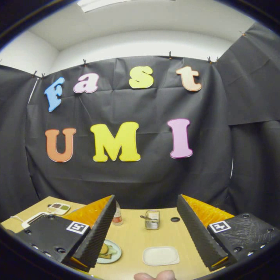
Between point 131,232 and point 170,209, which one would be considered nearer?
point 131,232

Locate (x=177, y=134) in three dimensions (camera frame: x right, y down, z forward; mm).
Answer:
(259, -43, 850)

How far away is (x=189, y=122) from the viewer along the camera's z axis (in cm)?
84.3

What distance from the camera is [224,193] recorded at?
0.770m

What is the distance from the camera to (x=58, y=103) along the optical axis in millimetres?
894

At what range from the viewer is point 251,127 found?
0.566 metres

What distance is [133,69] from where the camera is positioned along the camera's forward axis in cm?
88.0

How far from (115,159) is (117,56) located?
1.045 m

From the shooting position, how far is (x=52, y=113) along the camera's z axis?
889mm

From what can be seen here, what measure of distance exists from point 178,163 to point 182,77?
2.529 feet

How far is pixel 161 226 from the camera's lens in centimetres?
50.9

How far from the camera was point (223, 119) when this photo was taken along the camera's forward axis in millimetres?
785

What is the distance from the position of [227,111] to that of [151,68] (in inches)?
28.89

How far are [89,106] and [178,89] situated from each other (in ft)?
2.310

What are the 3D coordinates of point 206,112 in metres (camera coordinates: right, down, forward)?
(0.497, -0.241, 0.826)

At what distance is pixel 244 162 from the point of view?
0.630m

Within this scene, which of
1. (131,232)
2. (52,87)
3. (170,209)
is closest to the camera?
(131,232)

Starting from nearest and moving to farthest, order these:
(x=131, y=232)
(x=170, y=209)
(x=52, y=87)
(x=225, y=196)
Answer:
(x=131, y=232) → (x=170, y=209) → (x=225, y=196) → (x=52, y=87)

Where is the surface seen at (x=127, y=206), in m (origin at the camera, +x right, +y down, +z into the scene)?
(-0.105, 0.588, 0.848)

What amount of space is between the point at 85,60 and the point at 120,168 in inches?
47.06

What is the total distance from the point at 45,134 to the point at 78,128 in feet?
1.175

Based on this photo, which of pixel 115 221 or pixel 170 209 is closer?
pixel 115 221

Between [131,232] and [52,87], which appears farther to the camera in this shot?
[52,87]
